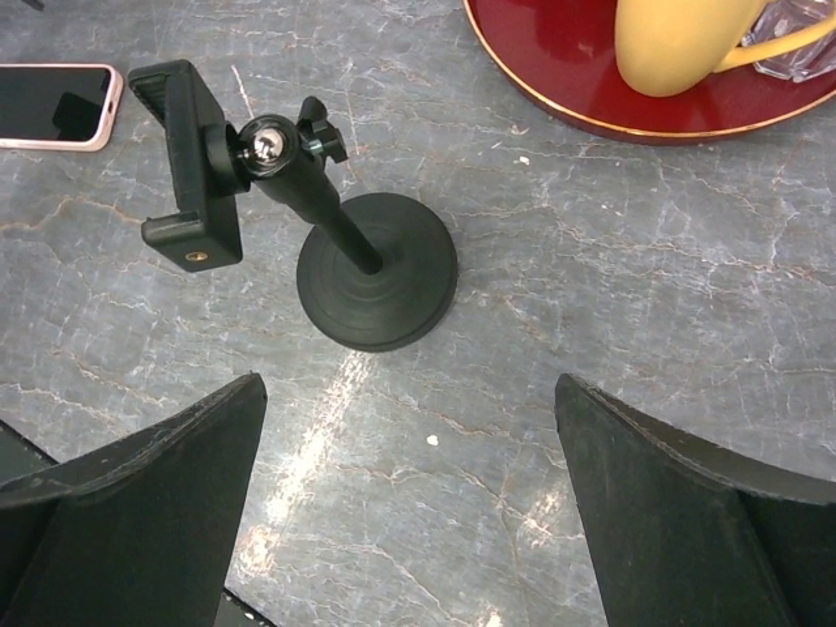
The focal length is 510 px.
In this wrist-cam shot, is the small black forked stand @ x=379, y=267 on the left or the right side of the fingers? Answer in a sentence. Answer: The small black forked stand @ x=379, y=267 is positioned to the gripper's left.
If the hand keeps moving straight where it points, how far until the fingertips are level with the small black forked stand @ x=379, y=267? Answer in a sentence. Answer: The approach depth from the fingertips to the small black forked stand @ x=379, y=267 is about 162 mm.
